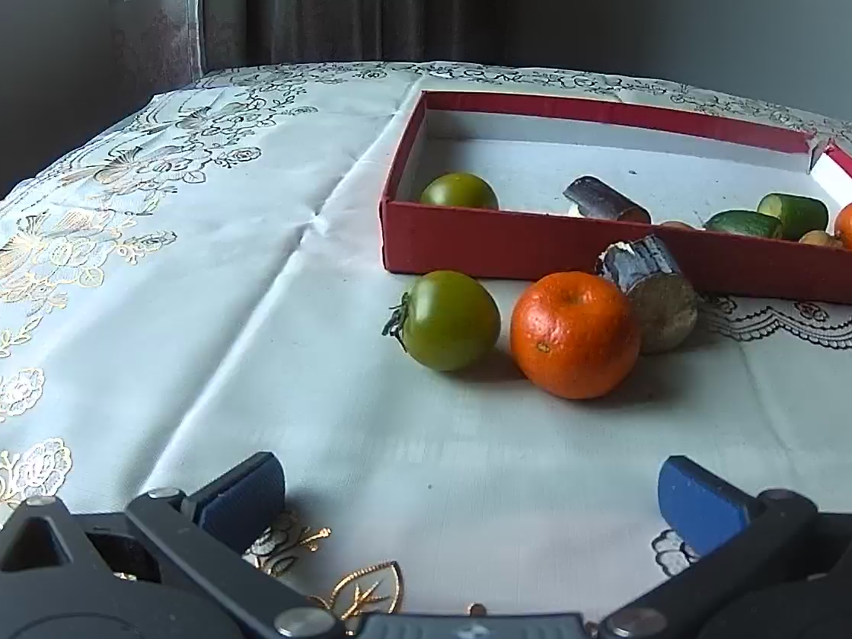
[request] What's the camera's distance to the green tomato (millimeters)?
[reply] Its depth is about 187 mm.
[request] For my lab report, what is the width of the green tomato (millimeters)?
[reply] I'd say 34 mm.
[request] I want the one farther from the camera, the dark cut chunk or the orange.
[reply] The dark cut chunk, I'd say.
